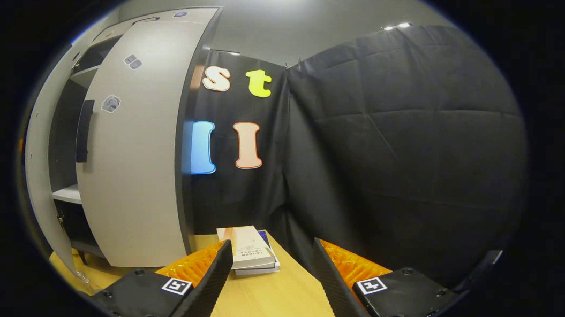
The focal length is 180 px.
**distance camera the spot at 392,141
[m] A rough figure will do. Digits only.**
0.61

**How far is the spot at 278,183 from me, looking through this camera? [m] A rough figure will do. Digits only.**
1.09

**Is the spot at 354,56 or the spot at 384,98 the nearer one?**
spot at 384,98

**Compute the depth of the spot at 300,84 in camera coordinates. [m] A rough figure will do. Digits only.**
1.08

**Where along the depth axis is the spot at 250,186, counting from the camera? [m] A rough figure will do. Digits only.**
0.98

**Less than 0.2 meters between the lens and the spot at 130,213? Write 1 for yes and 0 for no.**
0

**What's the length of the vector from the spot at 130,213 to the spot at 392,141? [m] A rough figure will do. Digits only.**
0.93

